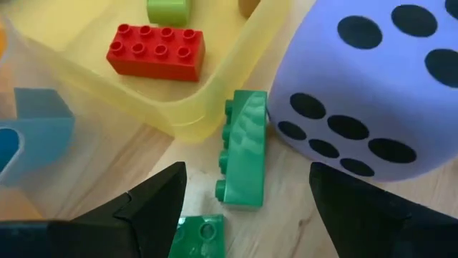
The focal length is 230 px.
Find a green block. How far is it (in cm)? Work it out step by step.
Location: (243, 154)
Edges: (238, 207), (244, 90)
Size in pixels = sqrt((244 - 238)^2 + (207 - 90)^2) = 117 px
Actual size: about 6.3 cm
Depth = focal length * actual size / size in pixels = 230 * 6.3 / 117 = 12.4 cm
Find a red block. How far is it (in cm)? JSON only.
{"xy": [156, 51], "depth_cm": 15.9}
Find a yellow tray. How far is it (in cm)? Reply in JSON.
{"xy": [179, 115], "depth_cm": 10.3}
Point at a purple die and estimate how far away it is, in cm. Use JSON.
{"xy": [372, 86], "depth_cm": 7.9}
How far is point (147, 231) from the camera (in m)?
0.066
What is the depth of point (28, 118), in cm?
10.5
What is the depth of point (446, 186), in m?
0.139
